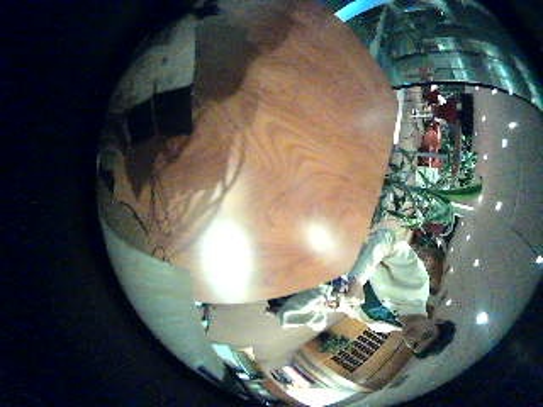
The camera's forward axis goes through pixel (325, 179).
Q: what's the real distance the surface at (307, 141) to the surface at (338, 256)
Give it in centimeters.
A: Roughly 27.4 centimeters in a straight line.
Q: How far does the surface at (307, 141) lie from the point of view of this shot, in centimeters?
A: I'd say 17.7 centimeters.
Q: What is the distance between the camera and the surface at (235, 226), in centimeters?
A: I'd estimate 12.9 centimeters.
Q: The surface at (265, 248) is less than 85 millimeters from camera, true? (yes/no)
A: No
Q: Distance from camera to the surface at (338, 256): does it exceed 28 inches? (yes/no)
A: No
